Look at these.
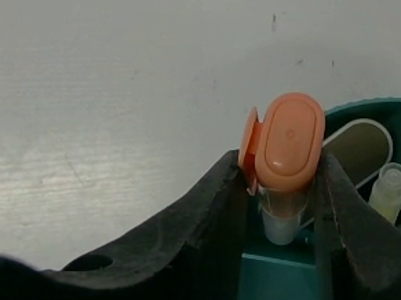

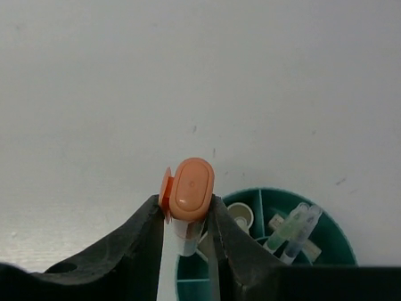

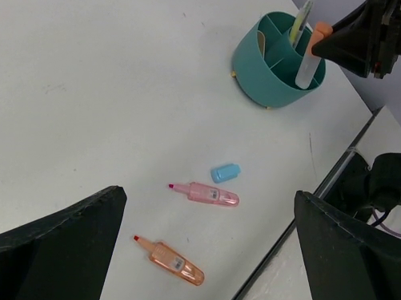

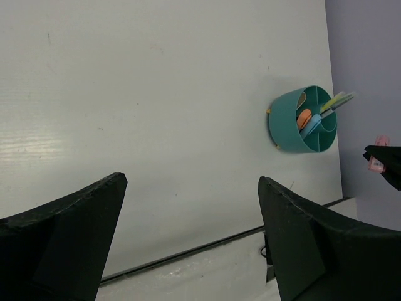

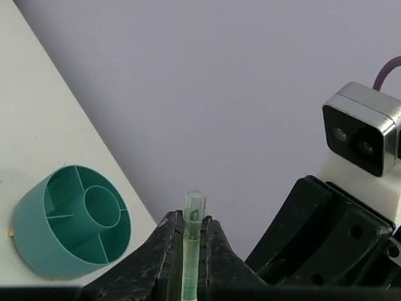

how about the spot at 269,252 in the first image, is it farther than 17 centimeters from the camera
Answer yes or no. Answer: Yes
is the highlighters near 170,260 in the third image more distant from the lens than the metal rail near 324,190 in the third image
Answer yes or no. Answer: No
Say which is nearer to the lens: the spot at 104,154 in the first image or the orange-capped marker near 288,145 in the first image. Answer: The orange-capped marker near 288,145 in the first image
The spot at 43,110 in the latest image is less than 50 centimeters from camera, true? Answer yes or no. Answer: No
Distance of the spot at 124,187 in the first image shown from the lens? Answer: 31.5 centimeters
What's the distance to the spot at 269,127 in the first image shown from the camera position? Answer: 12.2 centimeters
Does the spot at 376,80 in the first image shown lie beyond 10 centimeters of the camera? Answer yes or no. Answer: Yes
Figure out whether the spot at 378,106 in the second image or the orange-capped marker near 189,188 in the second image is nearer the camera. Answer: The orange-capped marker near 189,188 in the second image
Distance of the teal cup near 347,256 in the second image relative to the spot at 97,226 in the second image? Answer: 25.2 centimeters
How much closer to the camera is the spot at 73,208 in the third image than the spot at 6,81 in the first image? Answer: 21.1 centimeters
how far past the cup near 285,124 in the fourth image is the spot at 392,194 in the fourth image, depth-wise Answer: 15.5 centimeters
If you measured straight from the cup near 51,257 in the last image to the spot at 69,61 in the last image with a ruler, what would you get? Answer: 46.9 centimeters
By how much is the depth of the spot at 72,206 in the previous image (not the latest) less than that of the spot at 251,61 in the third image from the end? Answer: 41.1 centimeters
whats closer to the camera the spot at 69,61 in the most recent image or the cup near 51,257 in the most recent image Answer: The cup near 51,257 in the most recent image
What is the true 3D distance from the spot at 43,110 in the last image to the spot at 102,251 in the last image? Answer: 30.5 centimeters
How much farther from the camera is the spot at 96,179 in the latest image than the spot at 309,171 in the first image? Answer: 46.9 centimeters
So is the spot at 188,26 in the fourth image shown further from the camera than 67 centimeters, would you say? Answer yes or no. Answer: No
